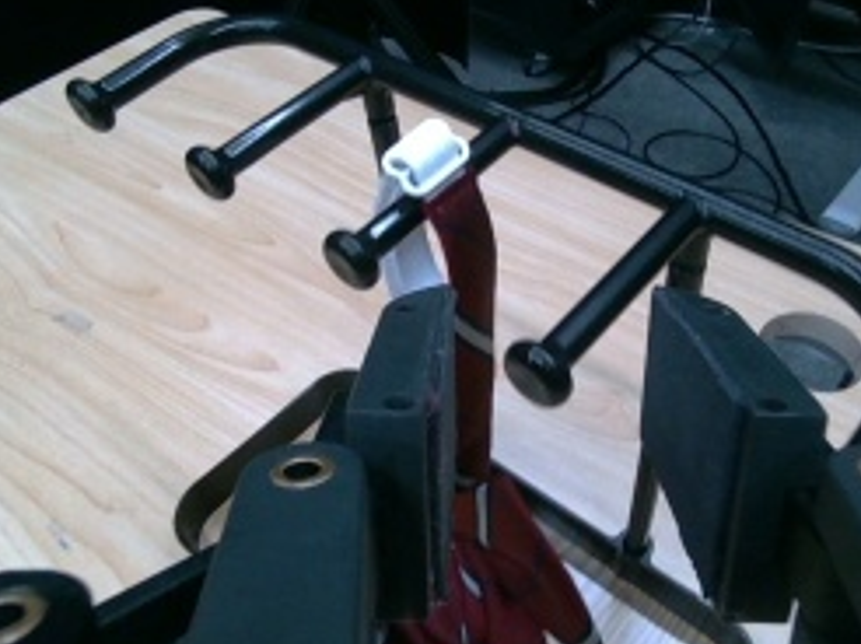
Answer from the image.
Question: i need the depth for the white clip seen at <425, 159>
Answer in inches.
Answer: It's about 5.7 inches away.

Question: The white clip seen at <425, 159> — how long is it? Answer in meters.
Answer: It's 0.015 meters long.

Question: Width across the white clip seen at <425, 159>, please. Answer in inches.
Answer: About 0.4 inches.

